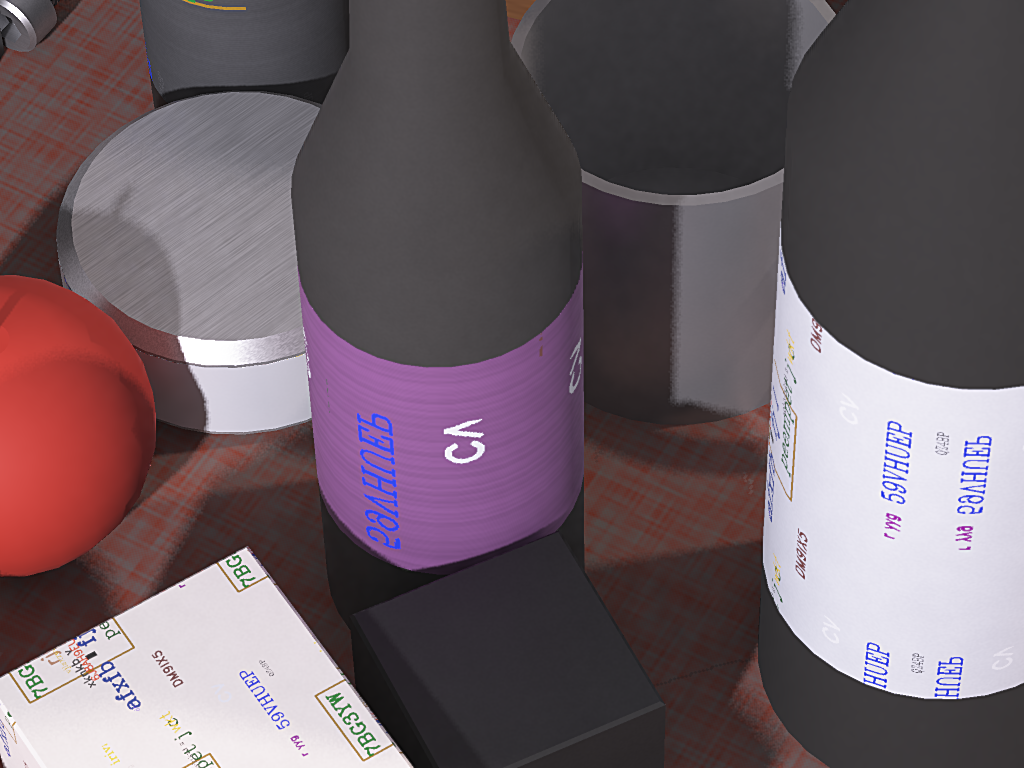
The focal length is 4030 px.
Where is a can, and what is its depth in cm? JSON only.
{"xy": [199, 255], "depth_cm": 95.2}
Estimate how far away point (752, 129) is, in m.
0.987
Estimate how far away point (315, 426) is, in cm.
88.1
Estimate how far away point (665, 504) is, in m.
0.949
